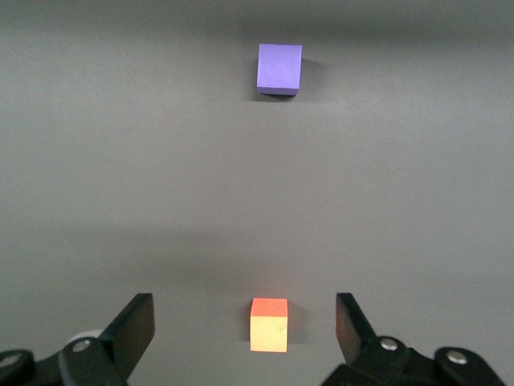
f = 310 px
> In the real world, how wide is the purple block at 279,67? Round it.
approximately 6 cm
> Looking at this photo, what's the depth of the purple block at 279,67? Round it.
approximately 45 cm
